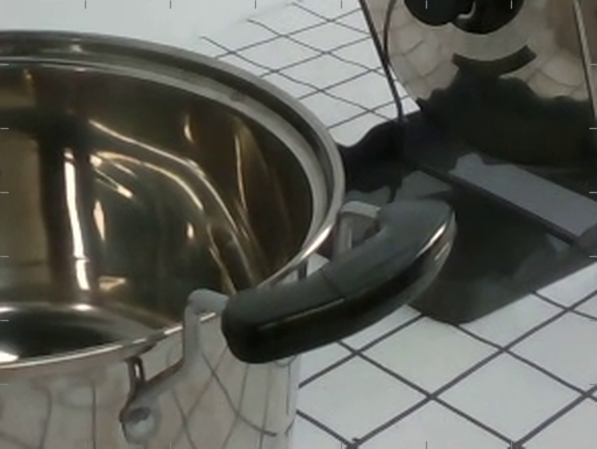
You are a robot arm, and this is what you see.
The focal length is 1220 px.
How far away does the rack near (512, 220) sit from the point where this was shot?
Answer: Around 63.1 cm
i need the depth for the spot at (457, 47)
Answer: Around 59.4 cm
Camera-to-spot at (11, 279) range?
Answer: Around 50.9 cm
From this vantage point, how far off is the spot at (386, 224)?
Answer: Around 32.8 cm
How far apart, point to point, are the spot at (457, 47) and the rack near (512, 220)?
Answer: Around 9.5 cm
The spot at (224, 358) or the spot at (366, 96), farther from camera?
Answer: The spot at (366, 96)
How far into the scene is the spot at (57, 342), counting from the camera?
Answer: Around 50.9 cm
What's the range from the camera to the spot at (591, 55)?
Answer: Around 54.5 cm
